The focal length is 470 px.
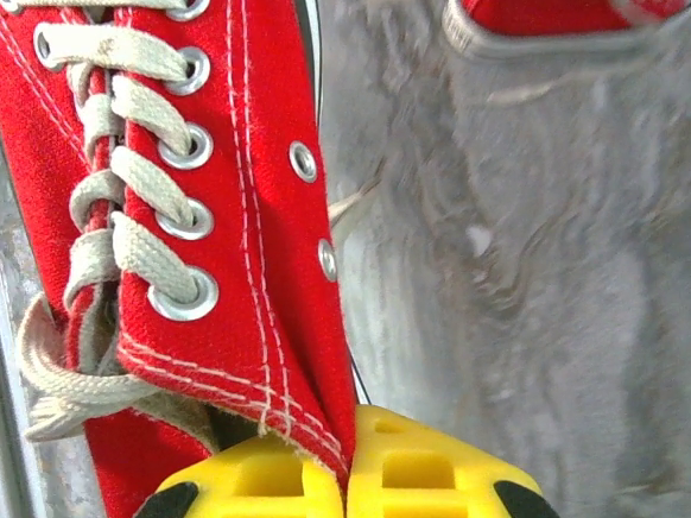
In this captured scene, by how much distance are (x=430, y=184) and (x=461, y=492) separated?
11.11 inches

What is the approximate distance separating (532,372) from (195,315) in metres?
0.293

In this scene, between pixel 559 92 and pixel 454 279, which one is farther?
pixel 559 92

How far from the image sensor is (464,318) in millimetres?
309

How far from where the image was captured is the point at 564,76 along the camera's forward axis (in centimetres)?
38.0

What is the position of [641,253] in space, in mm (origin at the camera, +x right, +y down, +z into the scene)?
(226, -4, 354)

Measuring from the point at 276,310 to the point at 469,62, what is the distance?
34.8cm

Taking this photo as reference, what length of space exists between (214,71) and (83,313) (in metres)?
0.045

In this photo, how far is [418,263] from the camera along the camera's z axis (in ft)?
1.020

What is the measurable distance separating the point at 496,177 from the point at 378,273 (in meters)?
0.120

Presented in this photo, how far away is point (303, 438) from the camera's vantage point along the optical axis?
0.068 meters

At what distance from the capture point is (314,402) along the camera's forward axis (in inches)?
2.83

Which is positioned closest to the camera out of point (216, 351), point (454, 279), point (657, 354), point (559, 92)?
point (216, 351)

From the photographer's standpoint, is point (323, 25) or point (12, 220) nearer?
point (12, 220)

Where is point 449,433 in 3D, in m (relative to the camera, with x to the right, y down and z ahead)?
(0.064, 0.108, 0.288)

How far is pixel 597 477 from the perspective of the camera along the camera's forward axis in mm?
302

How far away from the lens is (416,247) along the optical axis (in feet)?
1.029

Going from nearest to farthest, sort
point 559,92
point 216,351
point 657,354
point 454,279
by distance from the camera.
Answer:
1. point 216,351
2. point 454,279
3. point 657,354
4. point 559,92

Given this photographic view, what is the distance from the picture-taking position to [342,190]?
1.022 ft

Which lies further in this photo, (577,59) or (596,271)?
(577,59)

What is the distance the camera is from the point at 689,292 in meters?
0.355

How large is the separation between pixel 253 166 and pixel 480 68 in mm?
339

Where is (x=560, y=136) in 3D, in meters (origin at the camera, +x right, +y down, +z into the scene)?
(0.169, -0.097, 0.364)
